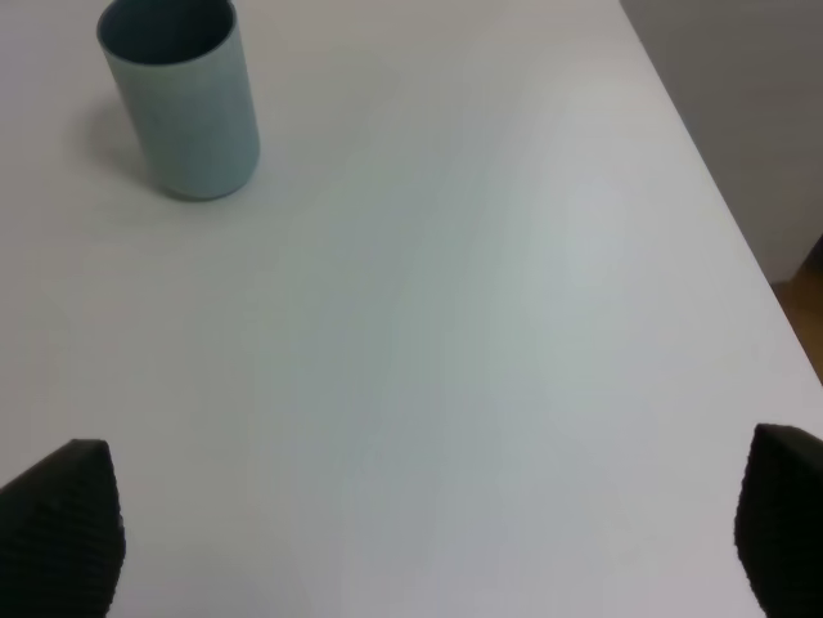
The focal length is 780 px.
You're trying to reach the teal cup. Move left or right? Format: JSON
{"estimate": "left"}
Robot, how far forward along the gripper's pointing direction is the teal cup from your fingertips (m)? Format: JSON
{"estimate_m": 0.375}
